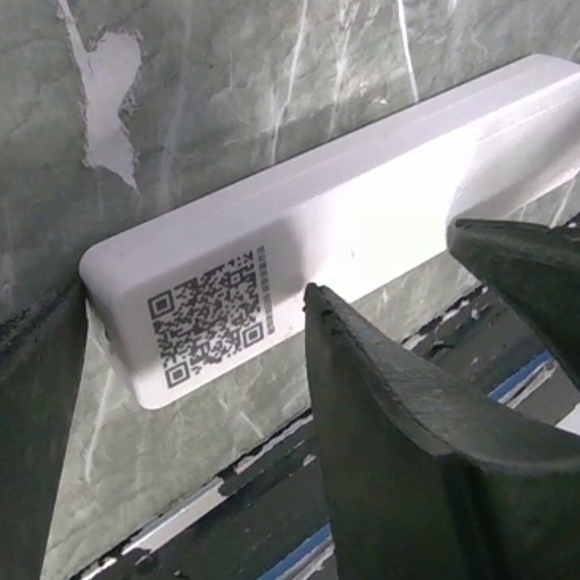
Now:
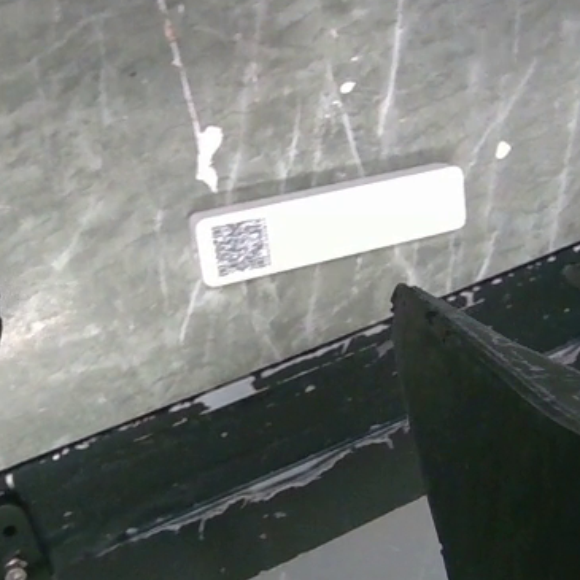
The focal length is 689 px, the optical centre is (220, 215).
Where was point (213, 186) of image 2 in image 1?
[129, 176]
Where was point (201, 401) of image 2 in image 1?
[134, 547]
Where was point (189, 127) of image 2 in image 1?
[57, 42]
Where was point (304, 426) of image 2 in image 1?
[299, 510]
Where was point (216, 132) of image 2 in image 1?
[128, 46]
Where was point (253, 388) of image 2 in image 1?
[219, 495]
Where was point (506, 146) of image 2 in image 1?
out of view
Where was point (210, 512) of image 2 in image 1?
out of view
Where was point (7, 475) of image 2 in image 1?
out of view
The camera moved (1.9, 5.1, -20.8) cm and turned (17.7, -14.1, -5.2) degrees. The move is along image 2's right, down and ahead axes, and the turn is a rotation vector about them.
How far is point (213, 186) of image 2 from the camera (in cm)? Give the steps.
Same point in image 1: (129, 176)
Lens distortion: small
With the camera's turn undone = (129, 176) rotated by (-17.7, 14.1, 5.2) degrees = (294, 393)
Shift in y = 393 - 186 = 207 px
Pixels from centre = 393 - 215 = 178 px
Depth = (focal length · move down - pixels from centre · move ahead) / shift = (689 · 5.1 - 178 · (-20.8)) / 207 = (3513.9 - (-3702.4)) / 207 = 7216.3 / 207 = 34.9 cm
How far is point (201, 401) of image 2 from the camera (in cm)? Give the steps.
Same point in image 1: (134, 547)
Lens distortion: small
With the camera's turn undone = (134, 547) rotated by (-17.7, 14.1, 5.2) degrees = (258, 859)
Shift in y = 859 - 401 = 458 px
Pixels from centre = 859 - 215 = 644 px
Depth = (focal length · move down - pixels from centre · move ahead) / shift = (689 · 5.1 - 644 · (-20.8)) / 458 = (3513.9 - (-13395.2)) / 458 = 16909.1 / 458 = 36.9 cm
